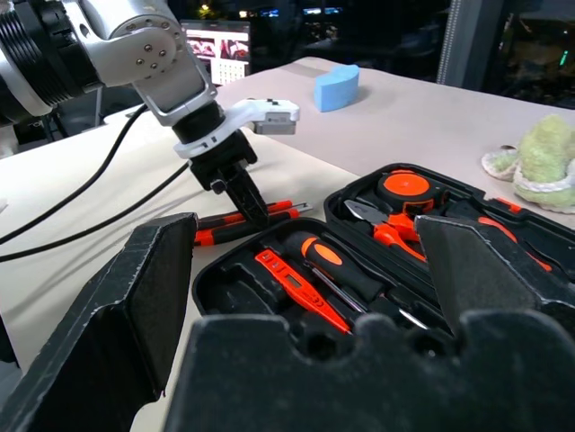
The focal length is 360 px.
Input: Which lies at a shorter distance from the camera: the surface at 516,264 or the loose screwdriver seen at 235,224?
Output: The surface at 516,264
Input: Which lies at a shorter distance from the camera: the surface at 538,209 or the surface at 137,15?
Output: The surface at 137,15
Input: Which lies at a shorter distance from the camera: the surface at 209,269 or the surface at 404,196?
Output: The surface at 209,269
